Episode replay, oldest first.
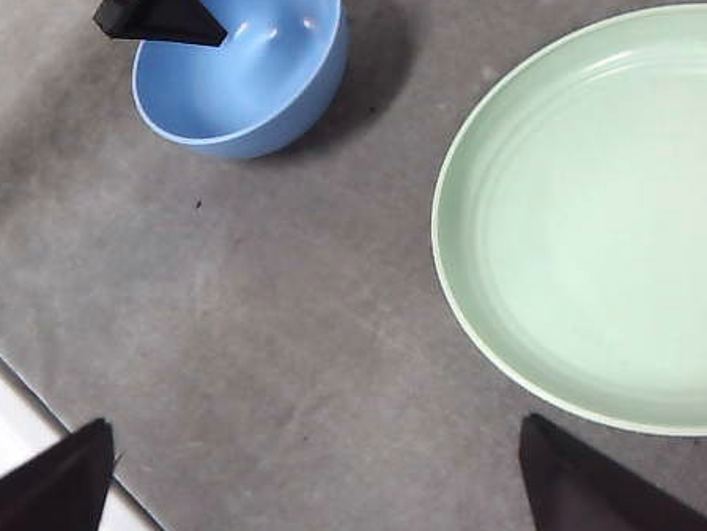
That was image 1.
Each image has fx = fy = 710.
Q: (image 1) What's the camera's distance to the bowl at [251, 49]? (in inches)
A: 18.0 inches from the camera.
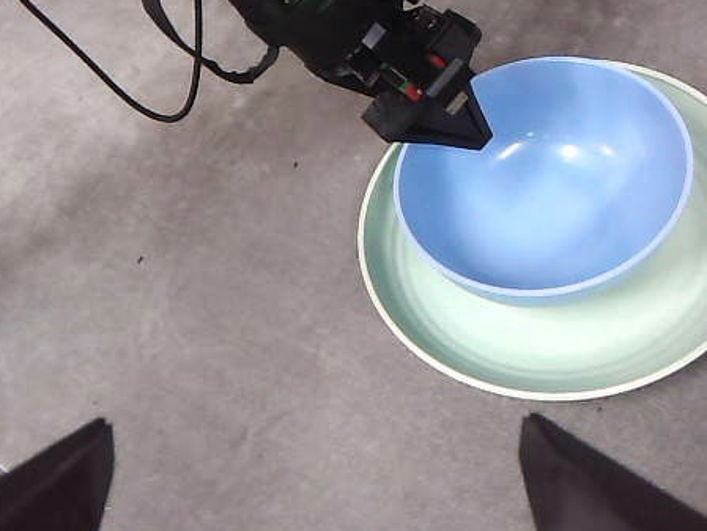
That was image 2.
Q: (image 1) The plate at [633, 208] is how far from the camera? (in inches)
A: I'd say 13.2 inches.
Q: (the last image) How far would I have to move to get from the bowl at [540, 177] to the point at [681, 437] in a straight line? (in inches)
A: The distance is about 6.1 inches.
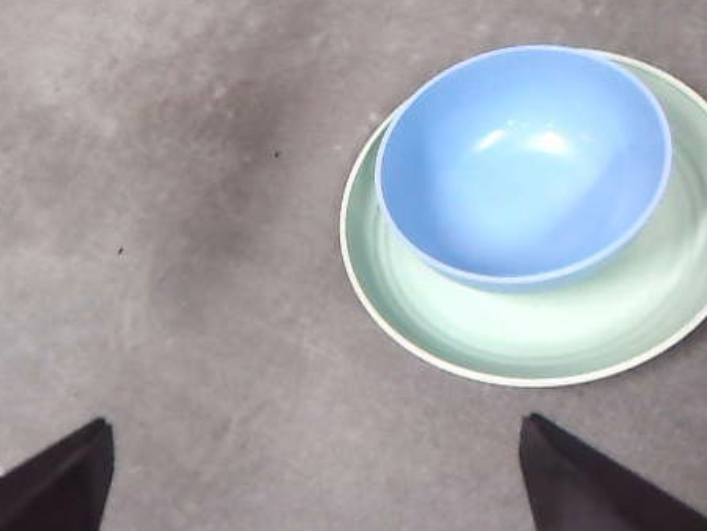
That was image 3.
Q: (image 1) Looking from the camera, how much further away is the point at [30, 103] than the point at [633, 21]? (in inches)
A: Approximately 7.6 inches.
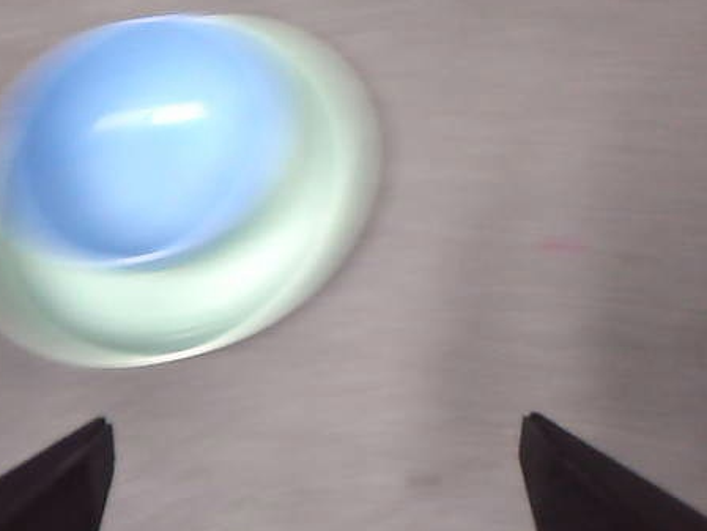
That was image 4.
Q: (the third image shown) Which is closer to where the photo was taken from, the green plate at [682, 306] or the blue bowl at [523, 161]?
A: That's the green plate.
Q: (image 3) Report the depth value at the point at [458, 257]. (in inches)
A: Depth: 15.2 inches.
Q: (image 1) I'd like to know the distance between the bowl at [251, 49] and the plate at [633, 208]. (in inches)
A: The distance is about 10.1 inches.
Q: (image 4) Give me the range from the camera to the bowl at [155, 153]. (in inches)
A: I'd say 15.5 inches.
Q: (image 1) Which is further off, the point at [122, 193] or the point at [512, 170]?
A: The farther one is the point at [122, 193].
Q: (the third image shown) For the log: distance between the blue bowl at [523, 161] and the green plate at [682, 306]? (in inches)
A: Best guess: 4.7 inches.
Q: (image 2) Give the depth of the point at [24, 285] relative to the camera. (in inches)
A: Around 19.1 inches.
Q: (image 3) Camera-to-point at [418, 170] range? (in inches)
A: It's about 15.4 inches away.
